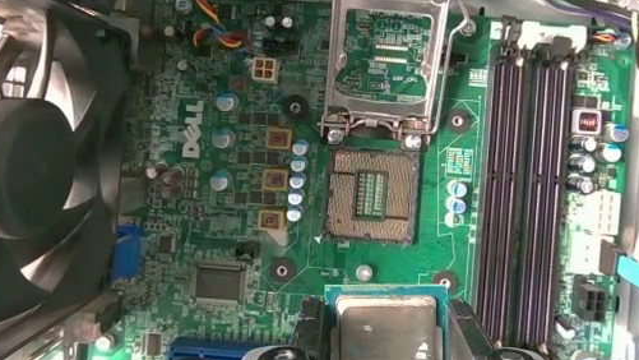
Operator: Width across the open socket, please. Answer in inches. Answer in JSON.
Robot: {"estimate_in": 1.6}
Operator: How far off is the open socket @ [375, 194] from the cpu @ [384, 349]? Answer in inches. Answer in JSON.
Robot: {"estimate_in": 3.4}
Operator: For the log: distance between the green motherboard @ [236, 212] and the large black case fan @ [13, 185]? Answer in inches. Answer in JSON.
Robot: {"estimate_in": 4.5}
